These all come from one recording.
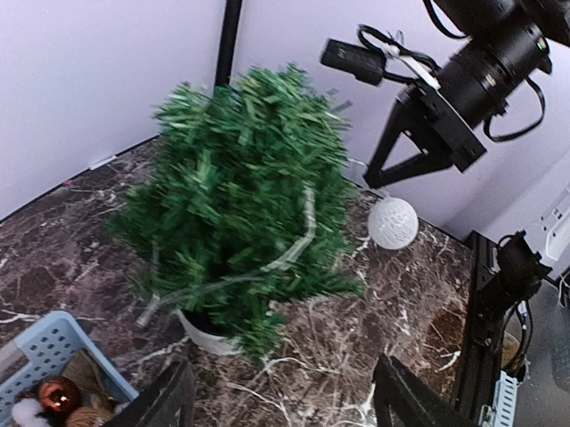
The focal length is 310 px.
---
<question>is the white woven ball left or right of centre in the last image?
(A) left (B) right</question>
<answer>(B) right</answer>
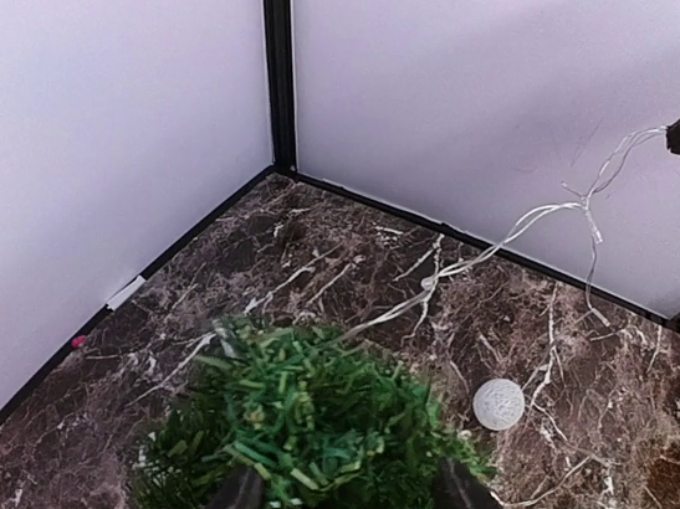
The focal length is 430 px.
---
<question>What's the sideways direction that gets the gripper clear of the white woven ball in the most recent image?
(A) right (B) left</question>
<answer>(B) left</answer>
